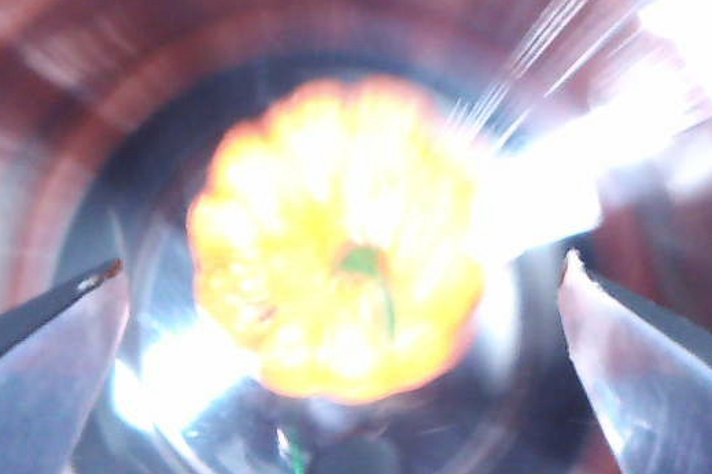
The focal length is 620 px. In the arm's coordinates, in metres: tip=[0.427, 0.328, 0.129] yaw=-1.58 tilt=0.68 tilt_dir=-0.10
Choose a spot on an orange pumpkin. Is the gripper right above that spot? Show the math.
Orange pumpkin: pixel (336, 241)
Going straight down, the gripper lands at: (340, 282)
Gap right in the image ≈ -0.001 m
Gap up in the image ≈ 0.009 m
Image right, in the arm's axes = (cos(yaw), sin(yaw)) = (cos(-1.58), sin(-1.58)) = (-0.009, -1.000)
Image up, in the arm's axes = (-sin(yaw), cos(yaw)) = (1.000, -0.009)
Move = gap right * image right + gap up * image up = -0.001 * (-0.009, -1.000) + 0.009 * (1.000, -0.009) = (0.009, 0.001) m
New position = tip + move = (0.427, 0.328) + (0.009, 0.001) = (0.436, 0.329) m
Distance to move = sqrt(0.009^2 + 0.001^2) = 0.009 m
Lined up (within 0.02 m)? 0.009 < 0.02, so yes
